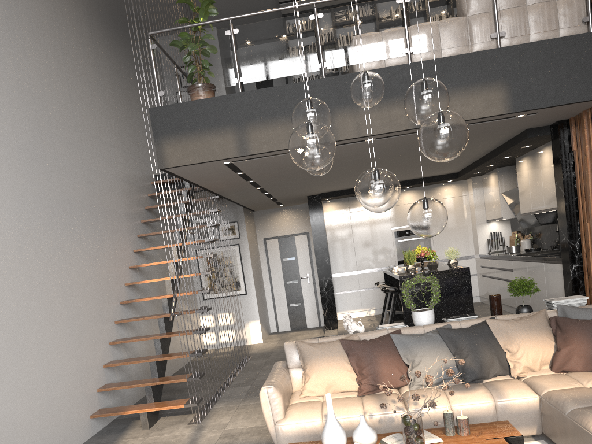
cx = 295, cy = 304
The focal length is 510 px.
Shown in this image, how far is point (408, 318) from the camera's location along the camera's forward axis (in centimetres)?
661

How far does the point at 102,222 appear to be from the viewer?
6.29 meters

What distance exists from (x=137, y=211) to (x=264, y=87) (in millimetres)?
4663

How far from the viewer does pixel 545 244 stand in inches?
304

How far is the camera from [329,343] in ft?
14.8

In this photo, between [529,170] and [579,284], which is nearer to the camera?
[579,284]

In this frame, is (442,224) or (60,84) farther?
(60,84)

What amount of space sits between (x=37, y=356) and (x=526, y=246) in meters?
7.21

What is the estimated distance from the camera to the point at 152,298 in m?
6.45

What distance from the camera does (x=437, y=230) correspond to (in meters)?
2.98

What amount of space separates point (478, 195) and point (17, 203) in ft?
24.4

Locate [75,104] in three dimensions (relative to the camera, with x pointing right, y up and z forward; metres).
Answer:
(-2.62, 2.37, 6.01)

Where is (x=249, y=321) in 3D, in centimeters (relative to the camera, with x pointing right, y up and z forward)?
(-91, -34, 987)

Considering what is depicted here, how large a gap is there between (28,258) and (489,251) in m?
7.46

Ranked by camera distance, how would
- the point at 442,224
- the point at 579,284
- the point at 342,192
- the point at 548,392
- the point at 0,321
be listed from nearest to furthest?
the point at 442,224, the point at 548,392, the point at 0,321, the point at 579,284, the point at 342,192

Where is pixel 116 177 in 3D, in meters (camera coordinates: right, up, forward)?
(-2.45, 1.73, 6.90)

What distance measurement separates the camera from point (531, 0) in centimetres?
470

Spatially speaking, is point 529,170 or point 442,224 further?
point 529,170

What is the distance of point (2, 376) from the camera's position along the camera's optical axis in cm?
415

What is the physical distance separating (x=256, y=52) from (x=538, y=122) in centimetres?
305

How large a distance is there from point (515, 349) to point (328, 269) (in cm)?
547

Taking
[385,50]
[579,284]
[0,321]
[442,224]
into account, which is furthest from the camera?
[579,284]

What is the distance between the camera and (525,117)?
16.6 ft
